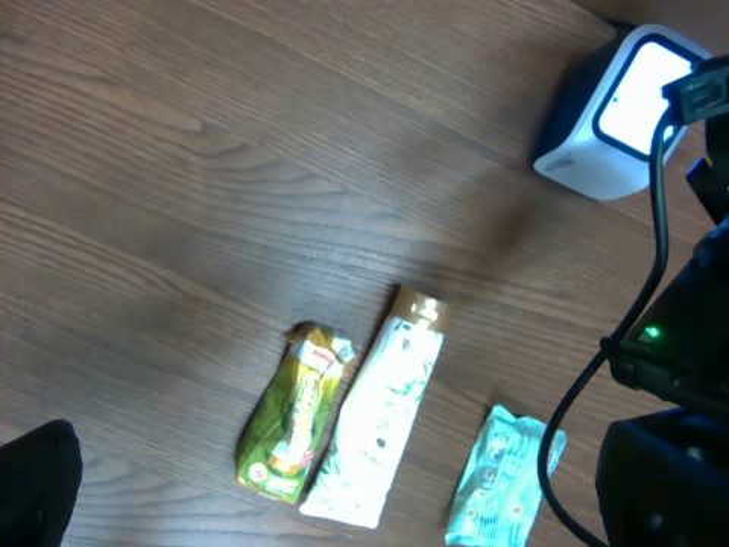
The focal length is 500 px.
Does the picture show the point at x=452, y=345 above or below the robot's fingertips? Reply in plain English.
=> In the picture, the point at x=452, y=345 is above the robot's fingertips.
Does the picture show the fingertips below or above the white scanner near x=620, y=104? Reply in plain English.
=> In the picture, the fingertips are below the white scanner near x=620, y=104.
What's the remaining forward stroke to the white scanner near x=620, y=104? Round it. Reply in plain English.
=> The gripper's remaining advance to be level with the white scanner near x=620, y=104 is 34 centimeters.
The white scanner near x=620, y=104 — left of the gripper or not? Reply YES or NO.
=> NO
